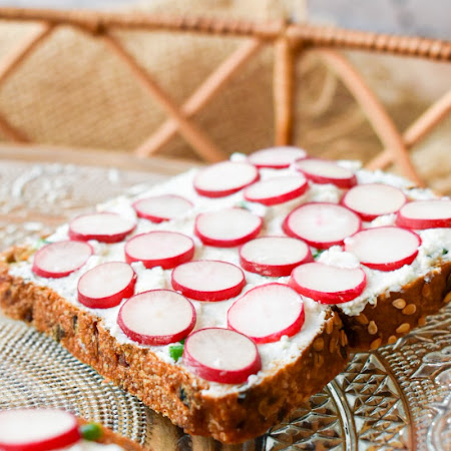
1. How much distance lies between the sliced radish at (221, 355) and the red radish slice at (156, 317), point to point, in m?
0.027 m
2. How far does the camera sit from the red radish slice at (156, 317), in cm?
33.9 cm
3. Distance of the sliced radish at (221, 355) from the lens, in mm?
322 mm
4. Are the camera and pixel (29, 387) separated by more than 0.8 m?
nope
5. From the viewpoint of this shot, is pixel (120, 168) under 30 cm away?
nope
